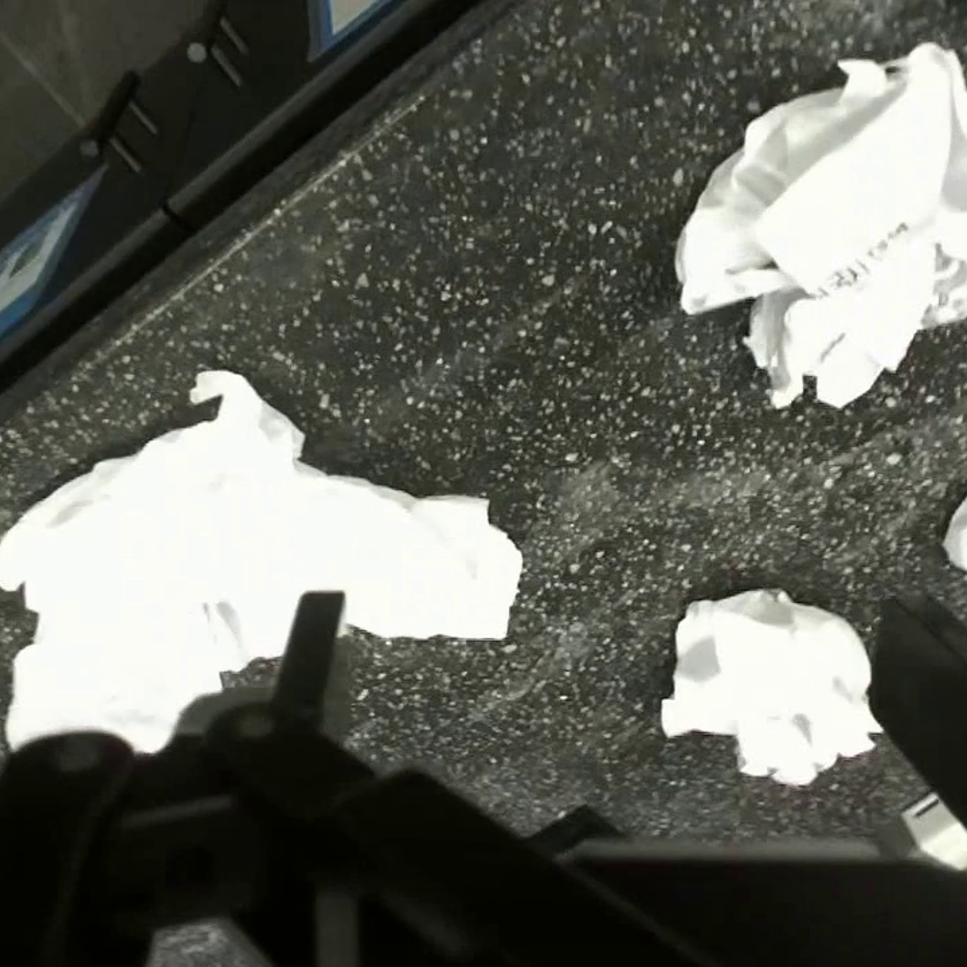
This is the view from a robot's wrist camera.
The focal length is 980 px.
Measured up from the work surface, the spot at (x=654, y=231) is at 0 inches.
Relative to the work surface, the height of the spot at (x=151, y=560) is 1 inch.
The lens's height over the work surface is 11 inches.
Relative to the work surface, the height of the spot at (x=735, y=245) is 1 inch.
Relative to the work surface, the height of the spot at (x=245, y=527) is 1 inch.
